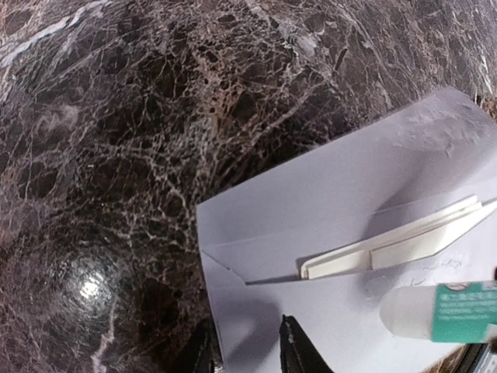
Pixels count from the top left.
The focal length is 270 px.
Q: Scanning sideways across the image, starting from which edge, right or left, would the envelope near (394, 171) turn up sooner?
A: right
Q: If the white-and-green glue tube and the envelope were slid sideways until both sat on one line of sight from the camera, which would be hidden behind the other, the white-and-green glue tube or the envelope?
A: the envelope
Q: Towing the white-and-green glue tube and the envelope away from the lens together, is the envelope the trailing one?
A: no
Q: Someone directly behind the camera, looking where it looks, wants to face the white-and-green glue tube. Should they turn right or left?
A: right
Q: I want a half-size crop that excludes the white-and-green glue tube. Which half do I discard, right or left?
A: right
